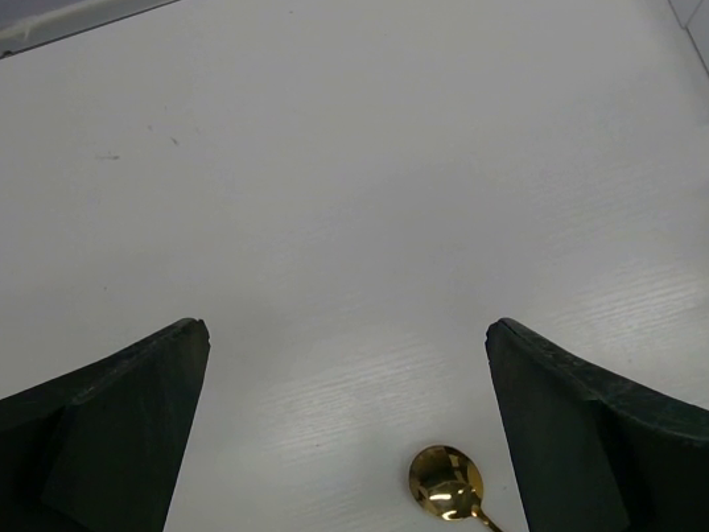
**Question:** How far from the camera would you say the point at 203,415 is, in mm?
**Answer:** 344 mm.

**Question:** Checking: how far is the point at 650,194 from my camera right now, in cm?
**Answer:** 34.2 cm.

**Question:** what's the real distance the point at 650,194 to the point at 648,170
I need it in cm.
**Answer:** 1.8 cm.

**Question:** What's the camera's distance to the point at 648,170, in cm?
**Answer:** 34.7 cm.

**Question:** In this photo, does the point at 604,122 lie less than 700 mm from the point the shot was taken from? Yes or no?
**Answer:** Yes.

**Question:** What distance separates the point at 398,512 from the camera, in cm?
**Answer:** 31.0 cm.

